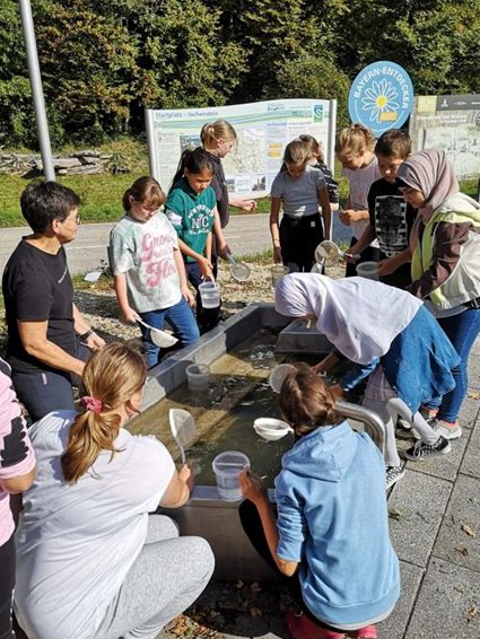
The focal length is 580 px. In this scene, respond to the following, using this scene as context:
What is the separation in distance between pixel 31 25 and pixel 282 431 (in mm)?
3203

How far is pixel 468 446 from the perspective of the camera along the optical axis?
11.7 feet

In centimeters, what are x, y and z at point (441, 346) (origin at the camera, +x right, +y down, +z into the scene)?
(101, 13, 294)

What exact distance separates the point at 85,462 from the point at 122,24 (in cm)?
2160

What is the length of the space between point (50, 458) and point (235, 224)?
384 inches

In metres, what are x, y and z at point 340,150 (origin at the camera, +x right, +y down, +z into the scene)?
(0.77, -1.29, 4.44)

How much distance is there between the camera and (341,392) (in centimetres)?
323

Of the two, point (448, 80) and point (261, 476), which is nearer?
point (261, 476)

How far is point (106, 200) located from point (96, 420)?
12105mm

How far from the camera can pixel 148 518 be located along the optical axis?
2407 millimetres

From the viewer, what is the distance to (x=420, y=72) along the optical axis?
2300cm

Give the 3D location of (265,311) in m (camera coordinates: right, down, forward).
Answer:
(0.22, -0.07, 4.99)

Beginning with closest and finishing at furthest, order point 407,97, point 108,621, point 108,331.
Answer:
point 108,621
point 108,331
point 407,97

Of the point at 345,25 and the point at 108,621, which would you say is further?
the point at 345,25

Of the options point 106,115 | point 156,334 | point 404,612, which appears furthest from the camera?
point 106,115

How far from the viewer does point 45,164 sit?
14.1 ft

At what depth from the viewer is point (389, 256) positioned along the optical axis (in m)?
4.26

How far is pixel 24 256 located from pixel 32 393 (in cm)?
71

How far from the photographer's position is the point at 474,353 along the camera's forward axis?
481 cm

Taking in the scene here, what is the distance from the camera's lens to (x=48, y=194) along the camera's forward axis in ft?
9.12

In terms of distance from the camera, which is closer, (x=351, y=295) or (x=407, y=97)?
(x=351, y=295)

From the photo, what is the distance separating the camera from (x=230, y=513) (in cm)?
256

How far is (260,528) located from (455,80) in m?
25.5
